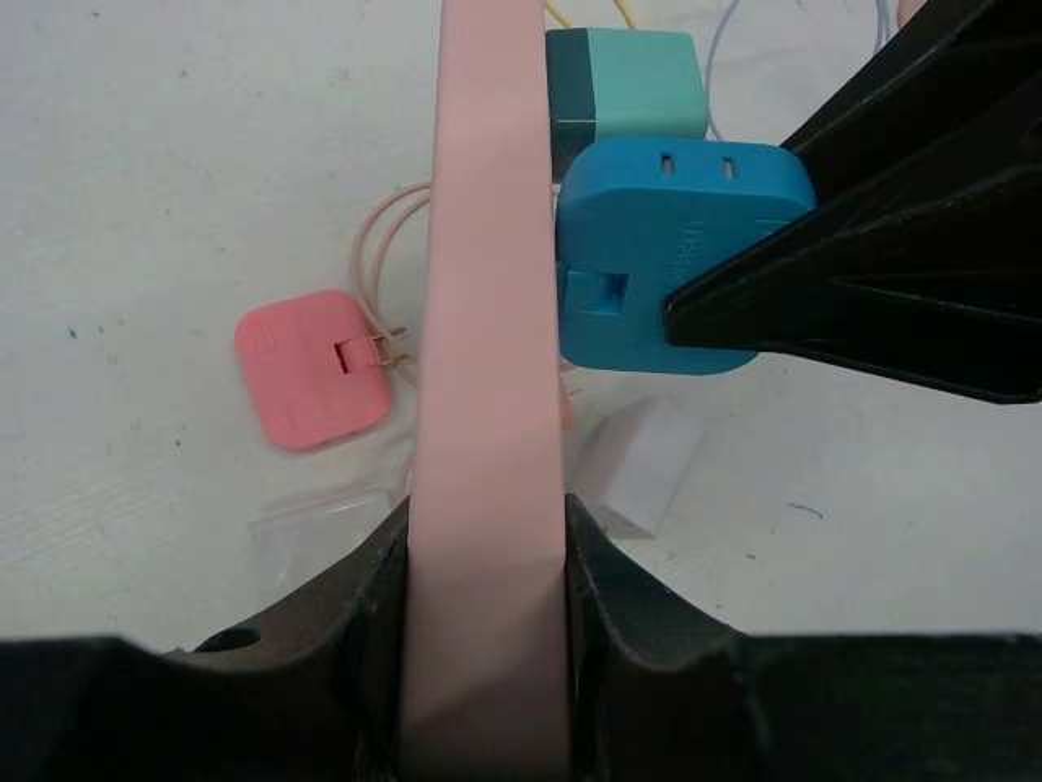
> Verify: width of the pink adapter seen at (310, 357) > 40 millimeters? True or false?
true
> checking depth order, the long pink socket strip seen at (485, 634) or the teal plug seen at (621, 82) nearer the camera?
That would be the long pink socket strip.
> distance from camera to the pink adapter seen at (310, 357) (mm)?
I'd say 275 millimeters.
